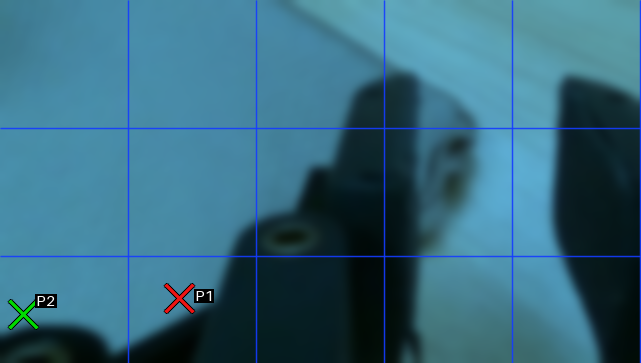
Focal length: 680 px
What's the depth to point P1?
14.7cm
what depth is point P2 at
15.4cm
